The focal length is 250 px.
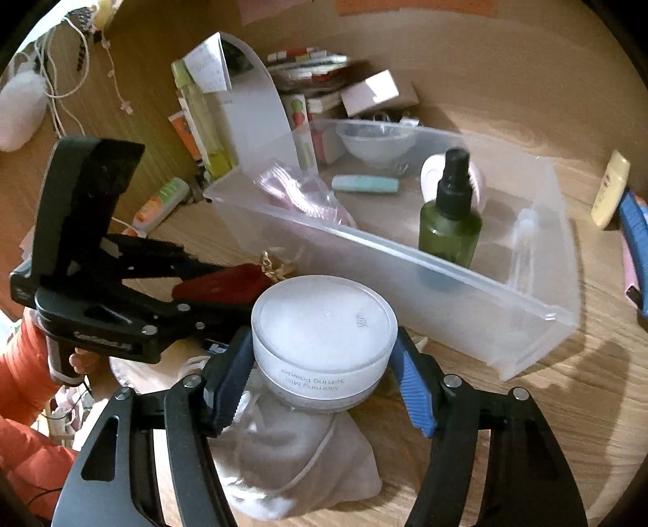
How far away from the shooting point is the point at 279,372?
88 millimetres

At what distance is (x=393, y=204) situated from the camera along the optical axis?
24.3 centimetres

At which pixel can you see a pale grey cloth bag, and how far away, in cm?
(292, 458), 7.7 cm

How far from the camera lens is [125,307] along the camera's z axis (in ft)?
0.326

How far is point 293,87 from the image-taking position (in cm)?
23.4

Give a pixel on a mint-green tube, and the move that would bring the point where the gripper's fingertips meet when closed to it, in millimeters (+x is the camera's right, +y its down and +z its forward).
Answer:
(364, 185), offset (46, -126, 123)

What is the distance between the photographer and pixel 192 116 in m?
0.273

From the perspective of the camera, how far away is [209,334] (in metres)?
0.130

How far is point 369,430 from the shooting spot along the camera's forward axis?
4.78 inches

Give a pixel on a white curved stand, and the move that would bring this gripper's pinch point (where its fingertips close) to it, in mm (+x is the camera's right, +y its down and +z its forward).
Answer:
(251,118), offset (-92, -239, 153)

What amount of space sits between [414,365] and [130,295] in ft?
0.451

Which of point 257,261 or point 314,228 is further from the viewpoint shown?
point 257,261

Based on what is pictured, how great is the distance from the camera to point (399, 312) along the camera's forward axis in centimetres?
15.0

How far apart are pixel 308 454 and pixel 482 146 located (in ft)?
0.805

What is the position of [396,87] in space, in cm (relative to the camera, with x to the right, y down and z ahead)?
(8.2, -19.5, 20.7)

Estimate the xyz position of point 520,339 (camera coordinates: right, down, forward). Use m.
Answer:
(0.096, 0.033, 0.088)

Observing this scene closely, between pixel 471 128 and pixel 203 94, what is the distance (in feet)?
1.213

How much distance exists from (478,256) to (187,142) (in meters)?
0.461

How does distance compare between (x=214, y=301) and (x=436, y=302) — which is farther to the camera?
(x=214, y=301)

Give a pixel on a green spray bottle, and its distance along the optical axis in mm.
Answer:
(450, 219), 127 mm

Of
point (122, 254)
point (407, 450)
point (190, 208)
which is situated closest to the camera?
point (407, 450)

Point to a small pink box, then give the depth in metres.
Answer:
(368, 91), 0.228 metres
